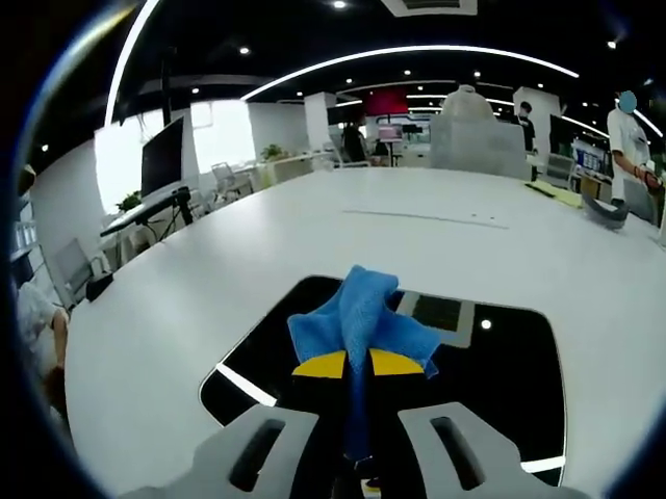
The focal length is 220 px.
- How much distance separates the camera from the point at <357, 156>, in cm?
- around 202.1 cm
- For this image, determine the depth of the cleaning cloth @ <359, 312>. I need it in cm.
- around 12.5 cm
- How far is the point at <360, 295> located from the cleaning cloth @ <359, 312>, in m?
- around 0.015 m
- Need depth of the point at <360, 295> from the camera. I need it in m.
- around 0.138 m
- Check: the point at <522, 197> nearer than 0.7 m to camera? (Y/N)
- Y
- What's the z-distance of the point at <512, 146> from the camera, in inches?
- around 26.5 in
